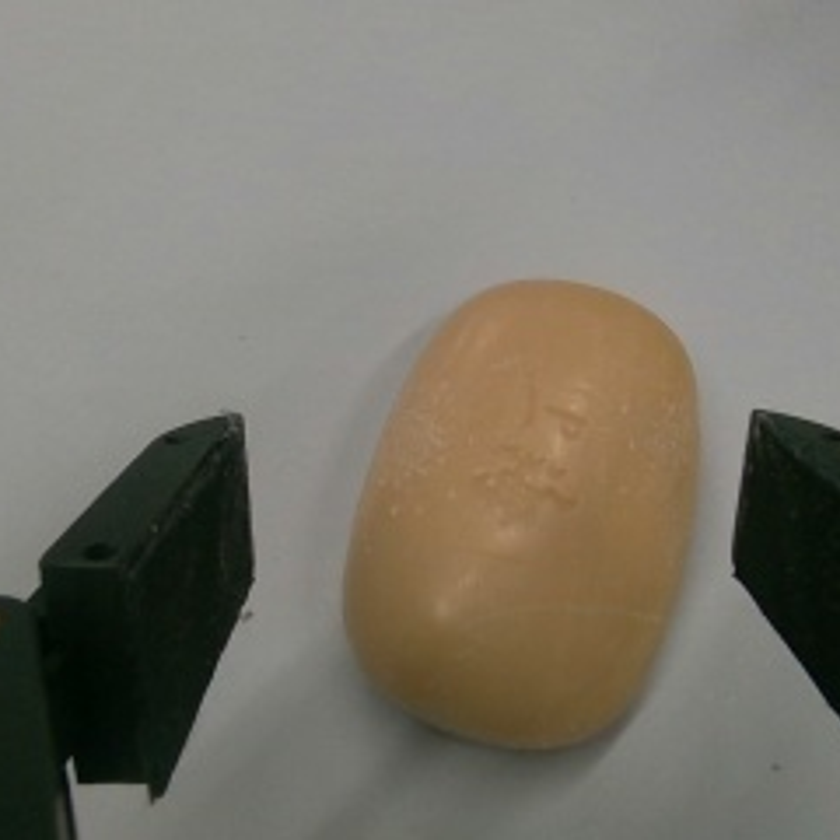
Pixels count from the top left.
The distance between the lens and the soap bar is 12.7 cm.
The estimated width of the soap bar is 5.7 cm.
